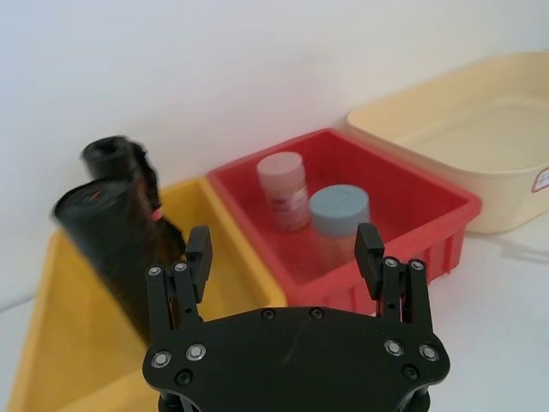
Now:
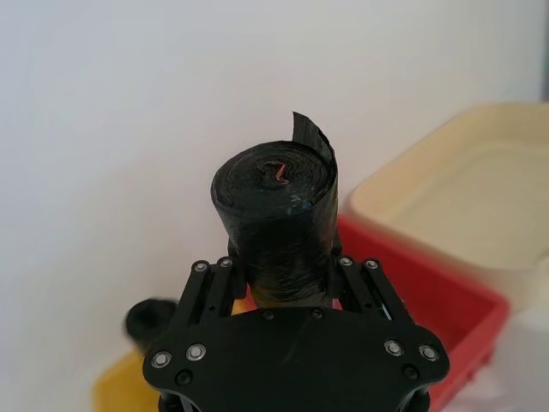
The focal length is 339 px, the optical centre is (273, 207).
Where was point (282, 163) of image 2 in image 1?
moved
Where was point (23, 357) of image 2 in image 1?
out of view
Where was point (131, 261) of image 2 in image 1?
[109, 111]
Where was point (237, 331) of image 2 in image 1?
on the gripper
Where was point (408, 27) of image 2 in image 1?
out of view
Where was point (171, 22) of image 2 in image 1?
out of view
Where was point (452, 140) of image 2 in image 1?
[470, 86]
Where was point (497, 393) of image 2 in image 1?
[451, 296]
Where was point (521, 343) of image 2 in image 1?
[488, 260]
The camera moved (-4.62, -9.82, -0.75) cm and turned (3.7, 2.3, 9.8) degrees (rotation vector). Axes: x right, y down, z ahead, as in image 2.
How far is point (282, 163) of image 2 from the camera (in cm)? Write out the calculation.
Match in image 1: it moved, so can't triangulate
Depth by eye ≈ 14.2 cm
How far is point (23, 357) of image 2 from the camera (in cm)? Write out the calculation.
Match in image 1: out of view, so can't triangulate
Depth by eye ≈ 29.8 cm
